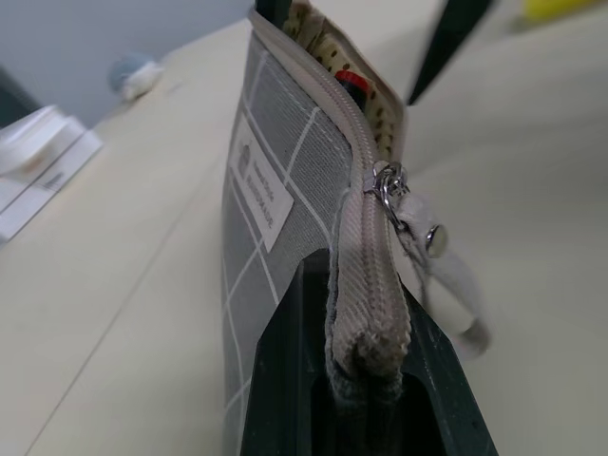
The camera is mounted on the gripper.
Question: From the camera, how far is the spot at x=63, y=437?
A: 19 cm B: 12 cm
Answer: A

Question: What's the z-distance of the spot at x=70, y=165 from the camera?
A: 50 cm B: 101 cm C: 206 cm
Answer: A

Question: Work out how far the spot at x=363, y=168 is from the camera's viewpoint.
A: 5 cm B: 3 cm C: 9 cm D: 14 cm
Answer: C

